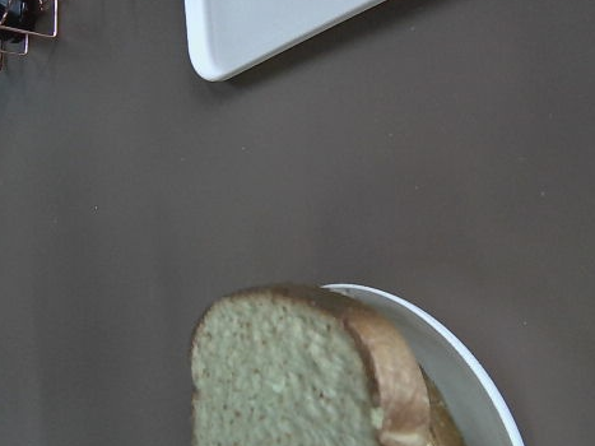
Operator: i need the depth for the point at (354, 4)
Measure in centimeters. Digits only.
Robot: 32.3
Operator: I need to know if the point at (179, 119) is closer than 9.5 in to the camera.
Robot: No
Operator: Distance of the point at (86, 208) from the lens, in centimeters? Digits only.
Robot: 59.6
